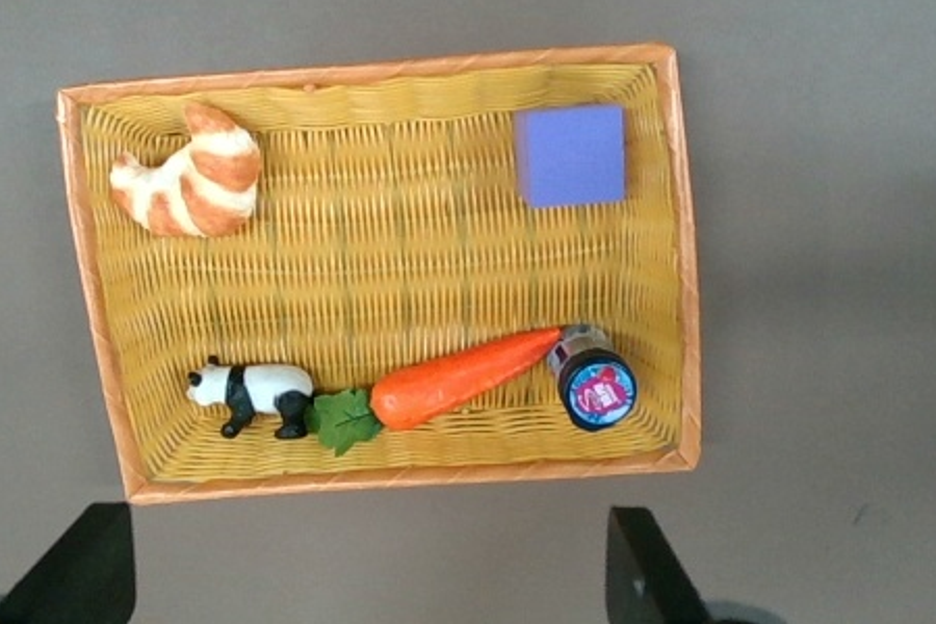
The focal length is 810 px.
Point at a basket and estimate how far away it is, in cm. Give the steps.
Position in the image: (394, 250)
Edge pixels: (87, 299), (692, 254)
Size in the image = √((692 − 87)² + (299 − 254)²) = 607 px
Actual size ≈ 39.9 cm
Depth = focal length × actual size / size in the image = 810 × 39.9 / 607 = 53.2 cm
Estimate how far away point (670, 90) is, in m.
0.507
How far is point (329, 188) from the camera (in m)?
0.580
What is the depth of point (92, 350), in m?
0.604
